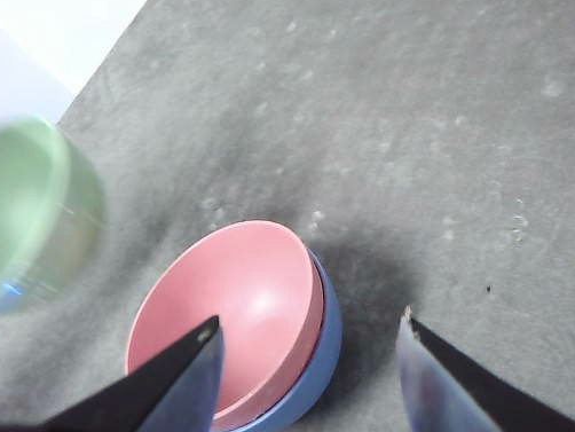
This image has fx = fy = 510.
The distance between the camera and the spot at (332,190) comes out to 0.48 metres.
The distance between the camera and the spot at (497,315) comes out to 0.34 metres.
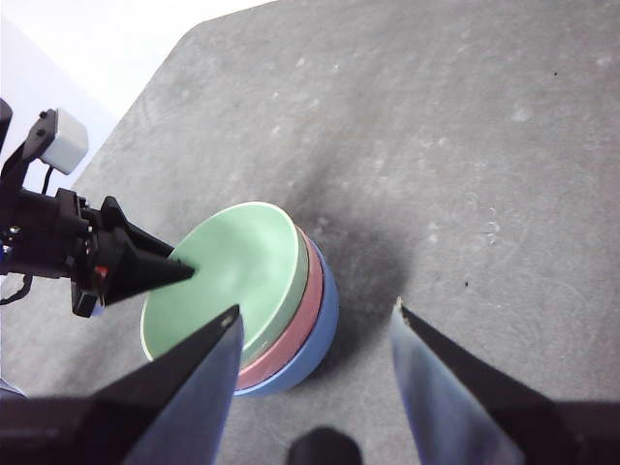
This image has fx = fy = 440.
The distance between the camera and the spot at (325,334) comes out to 0.32 metres.
The distance between the camera and the spot at (12,292) comes out to 0.72 metres.
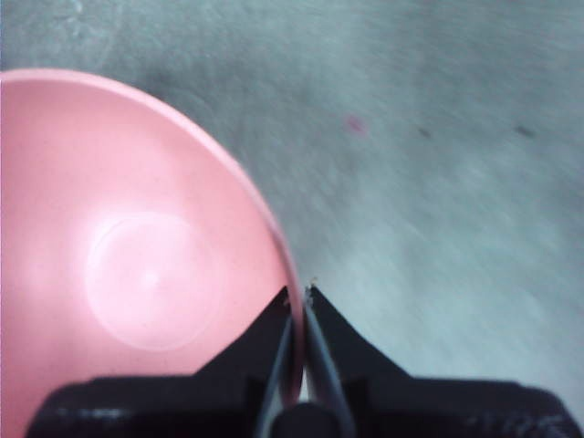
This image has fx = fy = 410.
The distance between the camera and the spot at (382,203) comes out to 0.23 metres.
The distance between the camera and the spot at (99,213) comes out to 0.17 metres.
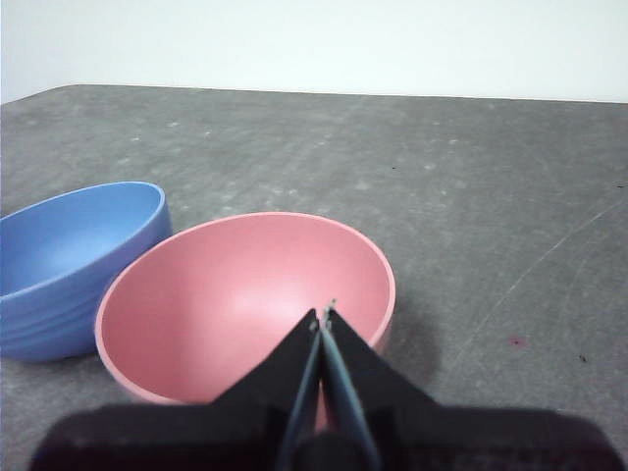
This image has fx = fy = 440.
The distance between the camera and the spot at (555,315) comes out to 0.30 metres.
The distance between the camera and the spot at (354,70) comes out to 0.75 metres.
